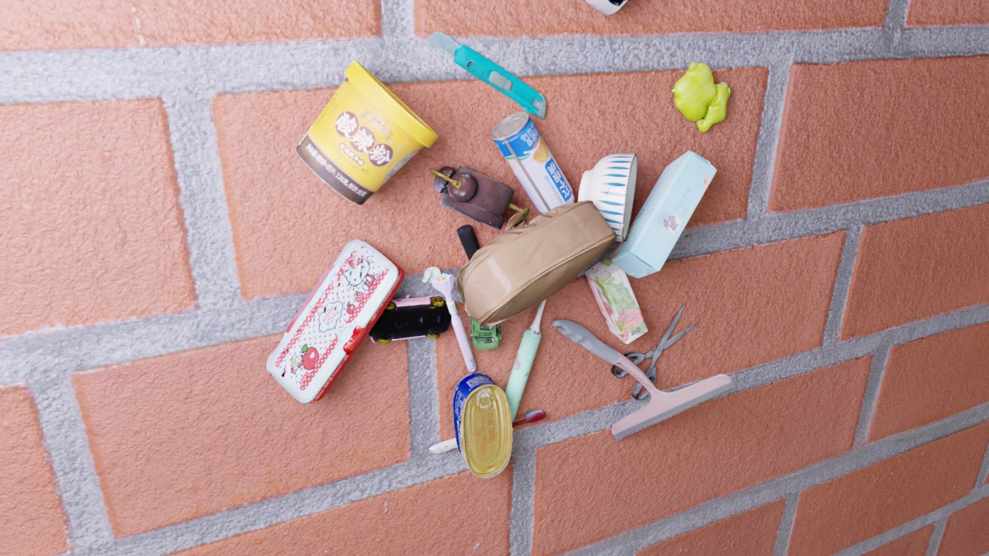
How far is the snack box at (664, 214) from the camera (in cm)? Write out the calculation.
Edges: (700, 156), (630, 276)
Real size parallel to the image plane ~ 19.2 cm
Apparent size = sqrt((700 - 630)**2 + (276 - 156)**2) = 139 px
Focal length ~ 710 px
Distance = focal length * real size / apparent size = 710 * 19.2 / 139 = 98.1 cm
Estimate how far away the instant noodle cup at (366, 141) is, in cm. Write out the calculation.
Edges: (346, 69), (430, 147)
Real size parallel to the image plane ~ 12.4 cm
Apparent size = sqrt((430 - 346)**2 + (147 - 69)**2) = 115 px
Distance = focal length * real size / apparent size = 710 * 12.4 / 115 = 76.6 cm
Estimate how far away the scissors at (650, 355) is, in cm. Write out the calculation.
Edges: (611, 371), (686, 306)
Real size parallel to the image plane ~ 16.1 cm
Apparent size = sqrt((686 - 611)**2 + (371 - 306)**2) = 99 px
Distance = focal length * real size / apparent size = 710 * 16.1 / 99 = 115.5 cm
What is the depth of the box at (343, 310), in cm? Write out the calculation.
Edges: (381, 252), (286, 390)
Real size parallel to the image plane ~ 20.0 cm
Apparent size = sqrt((381 - 286)**2 + (390 - 252)**2) = 168 px
Distance = focal length * real size / apparent size = 710 * 20.0 / 168 = 84.5 cm
